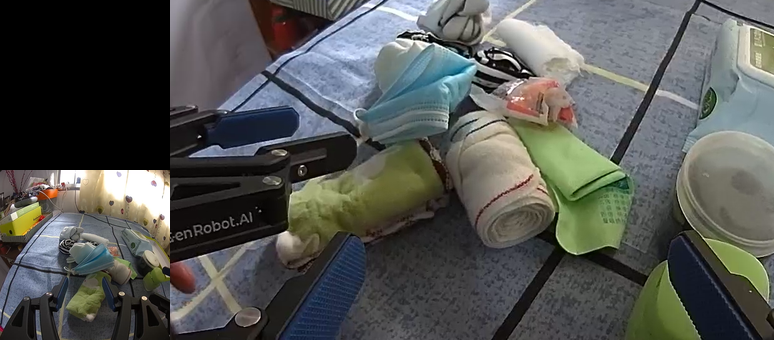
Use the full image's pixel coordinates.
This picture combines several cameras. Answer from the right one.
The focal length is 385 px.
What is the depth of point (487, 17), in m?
0.34
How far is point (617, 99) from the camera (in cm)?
29.6
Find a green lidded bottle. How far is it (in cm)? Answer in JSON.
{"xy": [672, 320], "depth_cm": 11.8}
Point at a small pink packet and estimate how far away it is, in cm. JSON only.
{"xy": [538, 101], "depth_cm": 23.4}
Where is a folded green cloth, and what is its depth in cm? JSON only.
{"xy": [578, 182], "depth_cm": 21.6}
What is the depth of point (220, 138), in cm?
16.3
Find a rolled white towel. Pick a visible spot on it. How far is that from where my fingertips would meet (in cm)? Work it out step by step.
Where the fingertips would meet: pixel (517, 232), depth ≈ 12.9 cm
Rolled white towel: pixel (500, 189), depth ≈ 18.7 cm
Forward = object depth - fingertip depth = 18.7 - 12.9 = 5.8 cm
Right of the fingertips ≈ -0.8 cm
Down from the fingertips ≈ -0.6 cm
Straight-line distance = √(forward² + right² + down²) = √(5.8² + (-0.8)² + (-0.6)²) = 5.9 cm
